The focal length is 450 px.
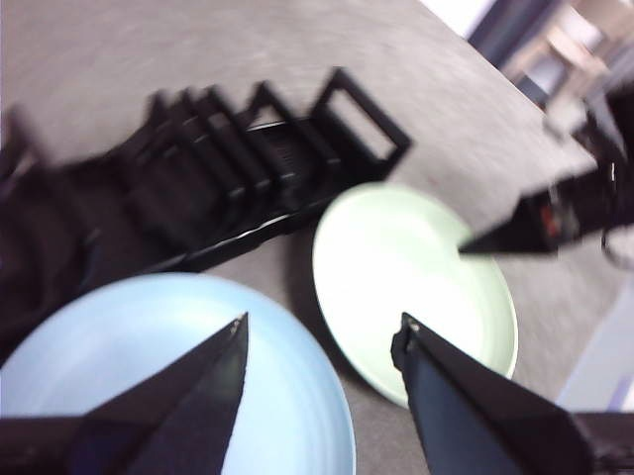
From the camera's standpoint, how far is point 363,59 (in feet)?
2.207

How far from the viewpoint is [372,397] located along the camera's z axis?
33.6 cm

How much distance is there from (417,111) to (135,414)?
24.78 inches

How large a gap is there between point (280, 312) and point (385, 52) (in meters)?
0.546

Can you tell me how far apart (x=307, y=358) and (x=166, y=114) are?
0.204 metres

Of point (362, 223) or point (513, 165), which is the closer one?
point (362, 223)

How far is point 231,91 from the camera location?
0.490 metres

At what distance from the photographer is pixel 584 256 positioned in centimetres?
59.4

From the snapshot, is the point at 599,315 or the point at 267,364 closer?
the point at 267,364

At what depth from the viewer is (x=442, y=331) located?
398mm

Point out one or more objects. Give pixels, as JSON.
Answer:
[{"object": "blue plate", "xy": [150, 366]}]

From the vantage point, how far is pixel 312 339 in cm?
32.2

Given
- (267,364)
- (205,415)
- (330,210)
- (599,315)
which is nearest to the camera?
(205,415)

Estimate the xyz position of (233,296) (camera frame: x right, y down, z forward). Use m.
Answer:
(-0.065, 0.041, 0.319)

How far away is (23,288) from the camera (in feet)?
0.843

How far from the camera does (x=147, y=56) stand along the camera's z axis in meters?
0.465

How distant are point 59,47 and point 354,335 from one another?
379mm

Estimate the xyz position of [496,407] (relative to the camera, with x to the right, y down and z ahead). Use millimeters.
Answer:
(31, 30, 80)
